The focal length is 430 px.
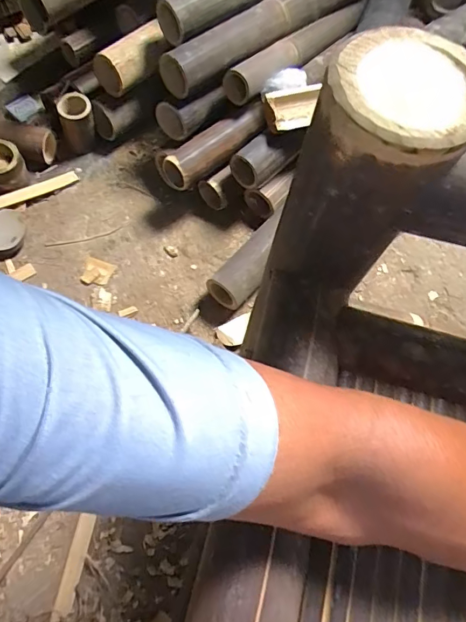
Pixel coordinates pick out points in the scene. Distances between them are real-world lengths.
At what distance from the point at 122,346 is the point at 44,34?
0.79 m

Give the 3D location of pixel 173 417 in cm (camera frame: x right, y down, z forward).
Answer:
(-2.4, 4.2, 16.9)

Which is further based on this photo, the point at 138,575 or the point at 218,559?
the point at 138,575

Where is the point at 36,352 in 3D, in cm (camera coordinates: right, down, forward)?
(-7.1, 1.5, 15.0)

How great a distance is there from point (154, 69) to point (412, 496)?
721mm

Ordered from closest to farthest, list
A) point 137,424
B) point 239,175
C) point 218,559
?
point 137,424
point 218,559
point 239,175

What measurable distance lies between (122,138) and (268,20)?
31.5 cm

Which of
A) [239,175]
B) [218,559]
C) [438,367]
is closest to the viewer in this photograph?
[218,559]

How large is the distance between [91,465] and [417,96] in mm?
216

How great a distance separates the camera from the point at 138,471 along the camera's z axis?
162mm

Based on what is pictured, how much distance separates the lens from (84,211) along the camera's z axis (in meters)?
0.73

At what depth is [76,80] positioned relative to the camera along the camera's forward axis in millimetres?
720

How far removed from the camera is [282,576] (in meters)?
0.25

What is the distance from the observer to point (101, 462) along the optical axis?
15.8 cm

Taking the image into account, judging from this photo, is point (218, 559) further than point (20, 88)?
No

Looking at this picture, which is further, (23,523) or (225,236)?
(225,236)

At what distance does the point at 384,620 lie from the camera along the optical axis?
10.37 inches

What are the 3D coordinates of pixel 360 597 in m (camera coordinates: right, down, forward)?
(0.076, 0.173, 0.266)

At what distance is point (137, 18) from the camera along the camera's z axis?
2.464ft

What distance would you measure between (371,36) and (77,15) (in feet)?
2.11

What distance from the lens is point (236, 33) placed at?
0.68m

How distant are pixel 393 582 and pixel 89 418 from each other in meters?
0.23

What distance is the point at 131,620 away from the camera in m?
0.51
